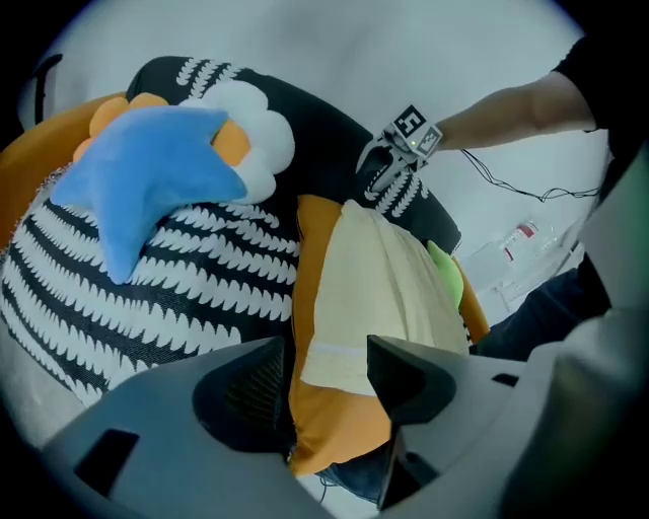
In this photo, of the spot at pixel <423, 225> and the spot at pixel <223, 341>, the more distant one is the spot at pixel <423, 225>.
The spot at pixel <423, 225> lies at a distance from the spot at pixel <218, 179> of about 28 inches.
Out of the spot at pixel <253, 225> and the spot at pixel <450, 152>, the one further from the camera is the spot at pixel <450, 152>.
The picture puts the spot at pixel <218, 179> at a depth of 8 inches.
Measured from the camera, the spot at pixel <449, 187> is 21 inches away.
